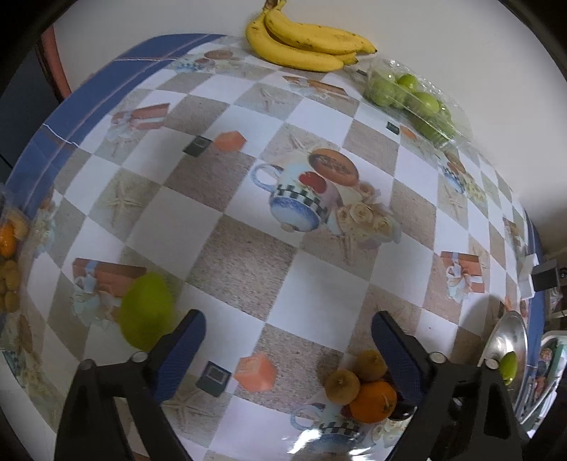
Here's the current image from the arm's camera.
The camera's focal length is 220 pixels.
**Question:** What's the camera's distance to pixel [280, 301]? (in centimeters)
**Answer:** 15.8 cm.

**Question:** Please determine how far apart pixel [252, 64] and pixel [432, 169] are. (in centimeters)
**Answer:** About 30.5 cm apart.

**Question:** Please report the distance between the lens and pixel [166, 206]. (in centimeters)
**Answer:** Looks like 16.3 cm.

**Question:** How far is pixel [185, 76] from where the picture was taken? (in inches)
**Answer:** It's 8.5 in away.

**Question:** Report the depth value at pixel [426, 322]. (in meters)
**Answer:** It's 0.173 m away.

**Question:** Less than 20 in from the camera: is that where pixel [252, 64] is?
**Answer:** yes

